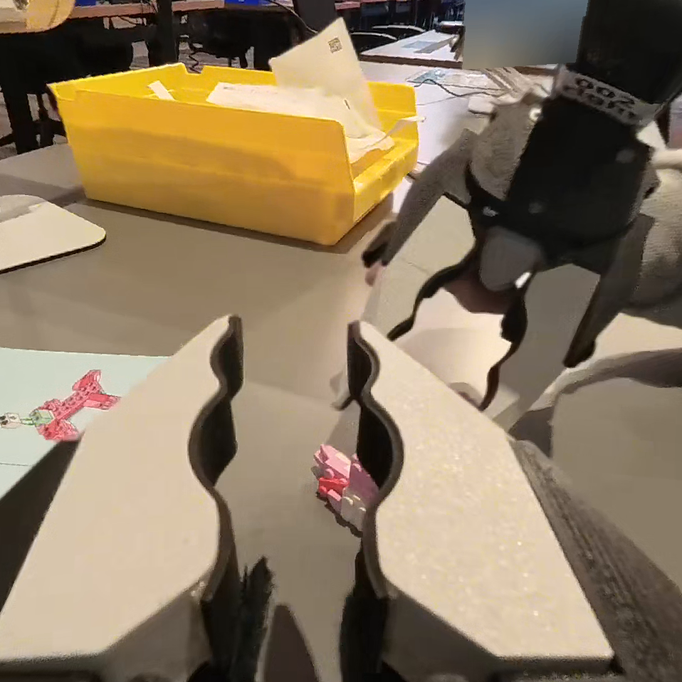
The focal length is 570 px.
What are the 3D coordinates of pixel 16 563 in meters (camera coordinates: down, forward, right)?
(0.029, 0.069, -0.042)

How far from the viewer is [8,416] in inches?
10.87

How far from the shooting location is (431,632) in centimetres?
6.6

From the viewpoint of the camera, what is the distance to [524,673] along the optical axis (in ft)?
0.202

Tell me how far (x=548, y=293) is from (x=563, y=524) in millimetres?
178

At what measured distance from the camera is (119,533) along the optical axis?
0.244 ft

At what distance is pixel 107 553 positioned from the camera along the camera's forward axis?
0.071m

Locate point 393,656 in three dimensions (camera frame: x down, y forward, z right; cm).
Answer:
(4.3, 7.5, 0.7)

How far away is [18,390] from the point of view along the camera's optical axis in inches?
11.64

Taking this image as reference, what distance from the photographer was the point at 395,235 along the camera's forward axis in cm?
25.5

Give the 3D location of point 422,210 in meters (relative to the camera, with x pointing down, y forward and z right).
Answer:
(-0.056, 0.257, 0.034)

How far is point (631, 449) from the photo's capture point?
0.295 m

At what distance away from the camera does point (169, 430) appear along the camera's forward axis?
94 mm
